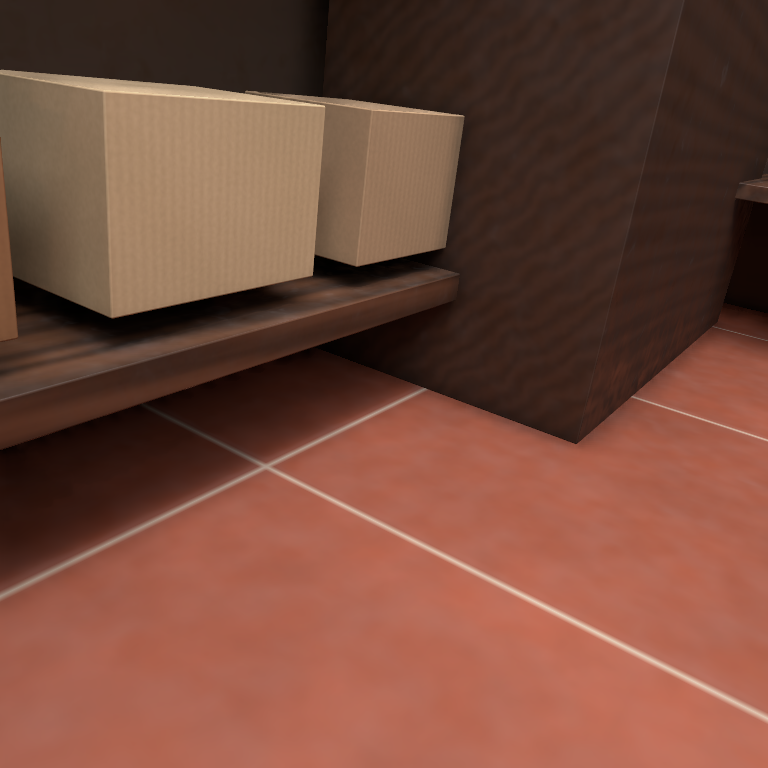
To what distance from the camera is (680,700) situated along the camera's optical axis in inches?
22.71

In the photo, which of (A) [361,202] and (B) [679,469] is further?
(B) [679,469]

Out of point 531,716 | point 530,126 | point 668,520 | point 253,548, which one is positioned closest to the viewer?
point 531,716

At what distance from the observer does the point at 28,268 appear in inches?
25.97

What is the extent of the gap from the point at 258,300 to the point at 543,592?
42.9 cm

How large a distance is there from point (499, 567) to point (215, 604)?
10.89 inches

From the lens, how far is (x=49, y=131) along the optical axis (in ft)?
1.927

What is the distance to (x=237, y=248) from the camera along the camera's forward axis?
69.7 centimetres

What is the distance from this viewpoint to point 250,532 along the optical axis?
72.0 cm

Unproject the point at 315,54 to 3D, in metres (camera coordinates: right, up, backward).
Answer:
(-0.110, 0.530, -1.154)

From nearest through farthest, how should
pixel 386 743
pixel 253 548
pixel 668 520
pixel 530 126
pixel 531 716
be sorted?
pixel 386 743 < pixel 531 716 < pixel 253 548 < pixel 668 520 < pixel 530 126

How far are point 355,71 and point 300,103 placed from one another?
0.372 m

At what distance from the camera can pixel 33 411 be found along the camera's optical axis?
0.537 meters

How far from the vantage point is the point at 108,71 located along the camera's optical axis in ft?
2.880

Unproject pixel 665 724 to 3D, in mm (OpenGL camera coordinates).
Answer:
(217, -262, -552)

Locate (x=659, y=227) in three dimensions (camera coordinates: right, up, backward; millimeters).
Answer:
(380, 216, -991)

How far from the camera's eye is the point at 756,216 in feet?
5.857

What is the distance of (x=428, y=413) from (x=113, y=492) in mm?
450

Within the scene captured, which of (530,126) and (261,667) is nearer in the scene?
(261,667)

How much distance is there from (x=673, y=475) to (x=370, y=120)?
58.8 cm

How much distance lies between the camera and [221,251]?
68.1 centimetres

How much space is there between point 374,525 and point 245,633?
0.666ft
